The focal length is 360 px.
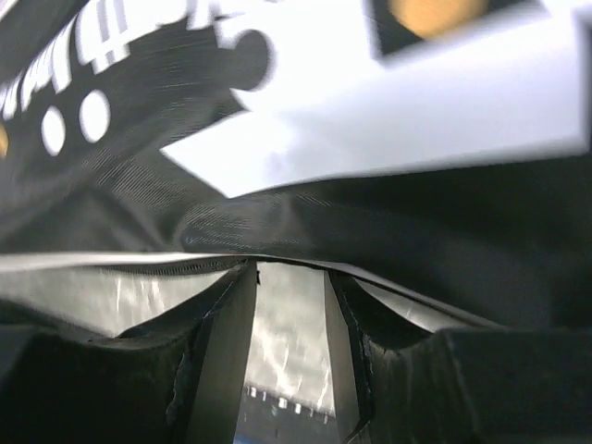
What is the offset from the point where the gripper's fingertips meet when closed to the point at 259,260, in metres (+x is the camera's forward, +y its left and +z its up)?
(0.013, 0.014, 0.001)

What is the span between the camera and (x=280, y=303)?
0.177 m

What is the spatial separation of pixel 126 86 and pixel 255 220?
7.5cm

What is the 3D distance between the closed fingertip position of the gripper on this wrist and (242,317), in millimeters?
36

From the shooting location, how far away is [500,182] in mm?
102

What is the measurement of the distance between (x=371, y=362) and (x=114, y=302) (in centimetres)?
25.5

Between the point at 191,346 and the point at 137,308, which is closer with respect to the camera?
the point at 191,346

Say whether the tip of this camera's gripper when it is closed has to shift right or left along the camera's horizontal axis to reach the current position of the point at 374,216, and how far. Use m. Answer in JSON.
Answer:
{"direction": "right", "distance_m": 0.029}

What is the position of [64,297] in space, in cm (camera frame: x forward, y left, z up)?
(30.0, 19.9, -6.4)

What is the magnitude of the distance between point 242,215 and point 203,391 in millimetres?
72

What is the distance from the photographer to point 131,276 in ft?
0.752

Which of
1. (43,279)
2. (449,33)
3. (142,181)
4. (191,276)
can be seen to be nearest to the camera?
(449,33)

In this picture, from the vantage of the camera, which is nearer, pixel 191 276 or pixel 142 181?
pixel 142 181

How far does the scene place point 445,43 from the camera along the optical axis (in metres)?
0.094

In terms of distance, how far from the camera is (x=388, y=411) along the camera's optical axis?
0.055 m

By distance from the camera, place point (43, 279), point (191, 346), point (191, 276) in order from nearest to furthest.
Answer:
point (191, 346) → point (191, 276) → point (43, 279)

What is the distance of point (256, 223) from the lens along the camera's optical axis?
13.6cm

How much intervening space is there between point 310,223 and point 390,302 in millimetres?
48

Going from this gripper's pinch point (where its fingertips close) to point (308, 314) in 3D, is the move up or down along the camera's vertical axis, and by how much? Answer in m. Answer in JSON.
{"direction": "down", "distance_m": 0.026}

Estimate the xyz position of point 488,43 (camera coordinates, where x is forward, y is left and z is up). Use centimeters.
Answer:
(9.0, -4.7, 4.4)

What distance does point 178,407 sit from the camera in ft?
0.207

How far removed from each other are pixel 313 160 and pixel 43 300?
0.325 m

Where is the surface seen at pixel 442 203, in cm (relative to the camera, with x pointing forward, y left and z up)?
(11.2, -4.3, 0.5)

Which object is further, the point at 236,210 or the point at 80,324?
the point at 80,324

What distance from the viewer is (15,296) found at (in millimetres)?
356

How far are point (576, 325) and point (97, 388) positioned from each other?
4.97 inches

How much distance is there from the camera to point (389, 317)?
8.4cm
